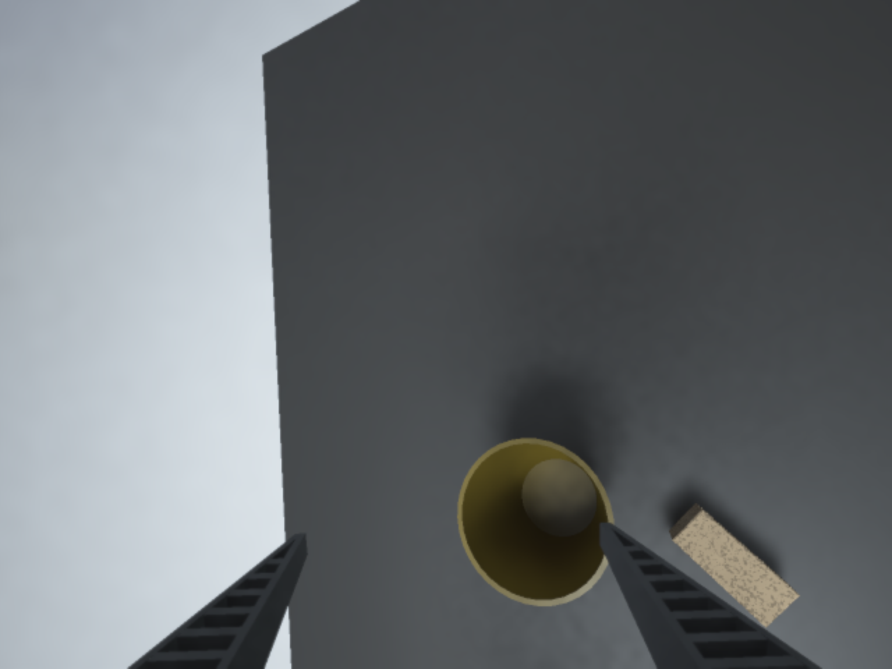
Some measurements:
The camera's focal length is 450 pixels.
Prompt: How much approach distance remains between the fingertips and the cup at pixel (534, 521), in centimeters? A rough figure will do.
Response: 19 centimeters or so.

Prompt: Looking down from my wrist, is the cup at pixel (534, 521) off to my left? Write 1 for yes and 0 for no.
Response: 0

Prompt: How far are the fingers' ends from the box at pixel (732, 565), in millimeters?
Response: That's about 231 millimeters.

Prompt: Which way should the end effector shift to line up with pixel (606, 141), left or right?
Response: I'd say right.

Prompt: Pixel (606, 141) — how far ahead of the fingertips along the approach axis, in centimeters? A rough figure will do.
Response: About 29 centimeters along the axis.

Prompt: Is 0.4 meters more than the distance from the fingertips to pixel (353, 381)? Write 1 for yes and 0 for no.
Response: 1

